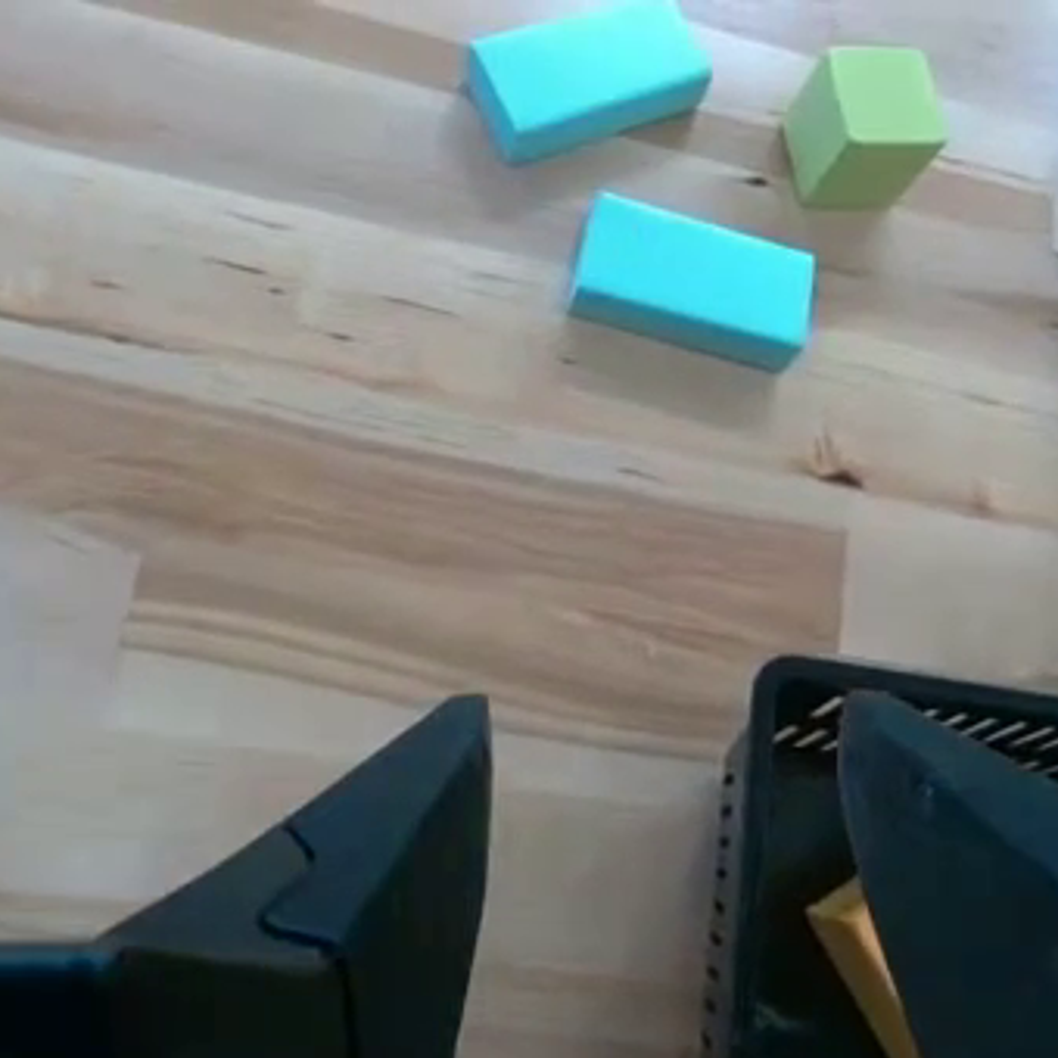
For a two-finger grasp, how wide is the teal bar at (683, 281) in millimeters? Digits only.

32

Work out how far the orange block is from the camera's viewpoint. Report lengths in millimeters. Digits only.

227

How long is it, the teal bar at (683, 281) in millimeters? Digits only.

62

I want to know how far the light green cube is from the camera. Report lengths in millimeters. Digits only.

266

